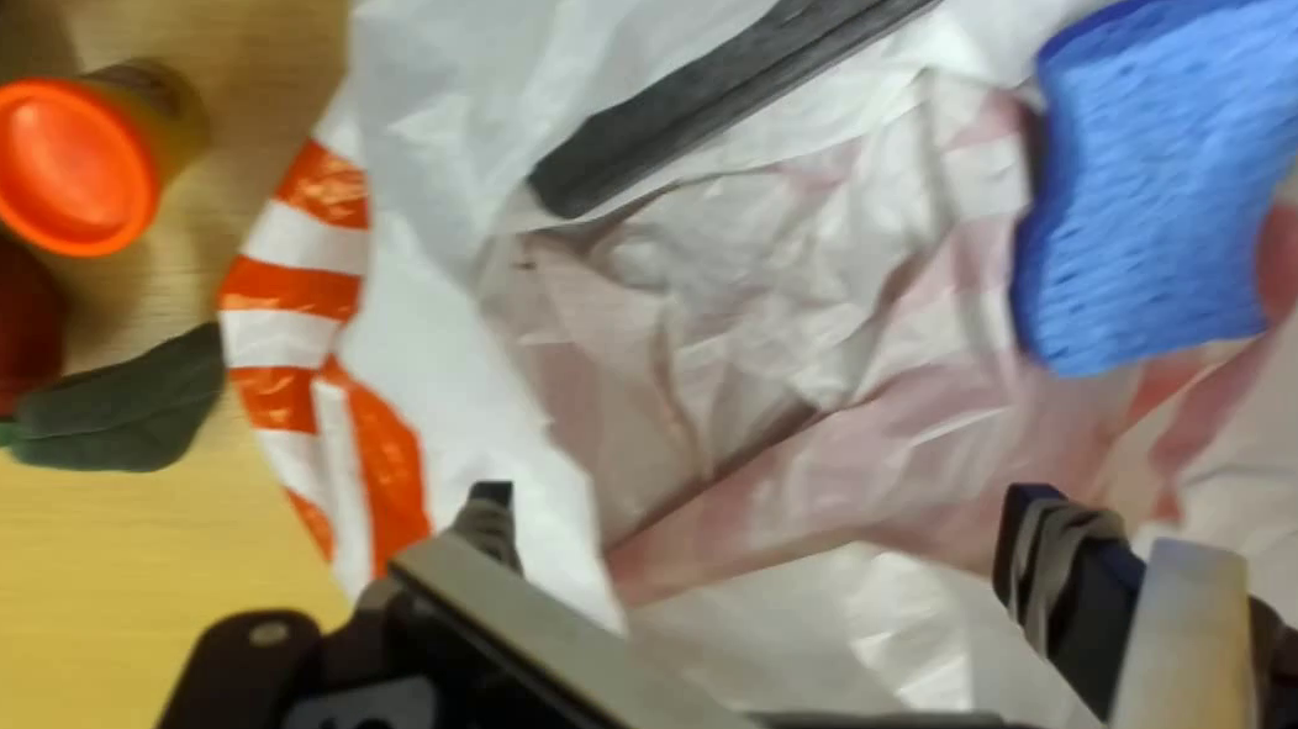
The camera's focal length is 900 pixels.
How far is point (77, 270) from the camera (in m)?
0.342
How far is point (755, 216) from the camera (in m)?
0.306
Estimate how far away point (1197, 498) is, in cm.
33.2
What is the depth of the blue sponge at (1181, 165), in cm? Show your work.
Actual span ≈ 7.1 cm
Edges: (1042, 149), (1285, 177)
Span in the image = √((1285 - 1042)² + (177 - 149)²) = 245 px
Depth = focal length · actual span / span in the image = 900 · 7.1 / 245 = 26.1 cm
